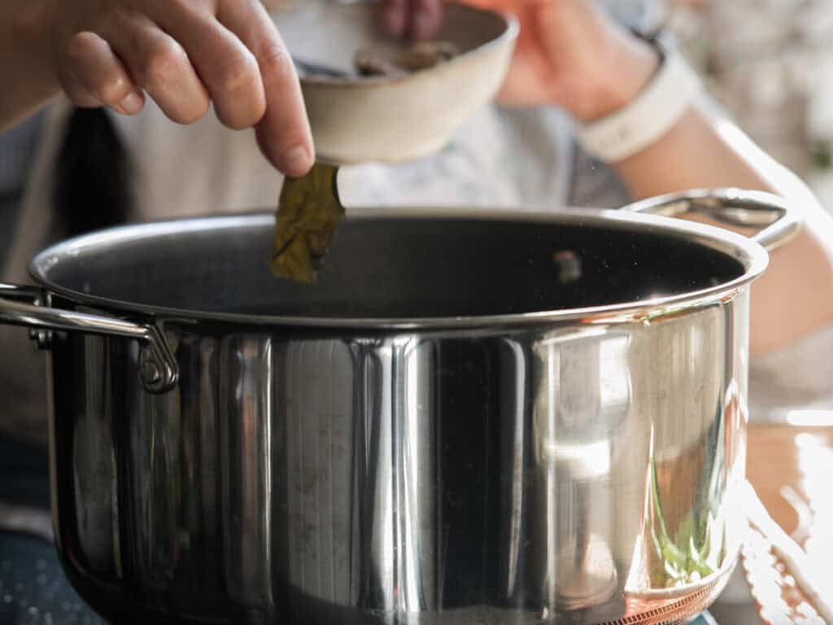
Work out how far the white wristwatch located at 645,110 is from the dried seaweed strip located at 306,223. The white wristwatch located at 645,110 and the dried seaweed strip located at 306,223 are 14.4 in apart.
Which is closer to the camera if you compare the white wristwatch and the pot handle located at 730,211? Of the two, the white wristwatch and the pot handle located at 730,211, the one nearest the camera is the pot handle.
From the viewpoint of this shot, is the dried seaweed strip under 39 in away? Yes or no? Yes.
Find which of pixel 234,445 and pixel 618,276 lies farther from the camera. Of pixel 234,445 and pixel 618,276, the camera is farther from pixel 618,276.
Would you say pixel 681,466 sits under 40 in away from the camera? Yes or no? Yes.
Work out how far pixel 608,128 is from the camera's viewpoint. The photo places pixel 608,128 at a depth of 38.0 in.
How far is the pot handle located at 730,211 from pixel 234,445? A straight line from the pot handle located at 730,211 to pixel 234,445 would be 10.3 in long.
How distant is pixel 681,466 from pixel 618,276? distance from pixel 618,276 to pixel 681,466 is roughly 5.3 in
